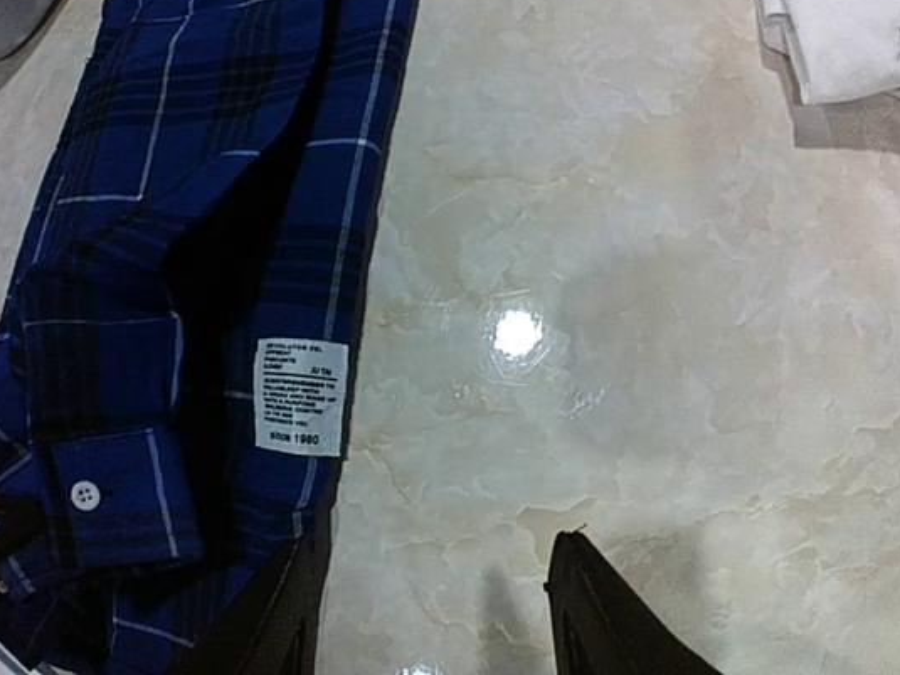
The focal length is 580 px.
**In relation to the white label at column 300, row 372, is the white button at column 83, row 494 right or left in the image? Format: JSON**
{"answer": "left"}

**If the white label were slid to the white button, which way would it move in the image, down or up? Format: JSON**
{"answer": "down"}

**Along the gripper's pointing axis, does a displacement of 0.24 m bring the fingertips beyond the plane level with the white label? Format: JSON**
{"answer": true}

